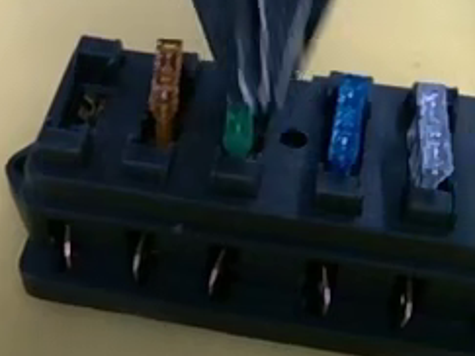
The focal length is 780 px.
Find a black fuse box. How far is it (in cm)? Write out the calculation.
Pixel: (278, 247)
Edges: (272, 339), (317, 79)
Apparent size = √((317 - 272)² + (339 - 79)²) = 264 px
True size ≈ 4.9 cm
Depth = focal length × true size / apparent size = 780 × 4.9 / 264 = 14.5 cm
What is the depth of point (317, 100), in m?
0.143
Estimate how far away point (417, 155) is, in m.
0.130
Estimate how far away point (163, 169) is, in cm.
13.2
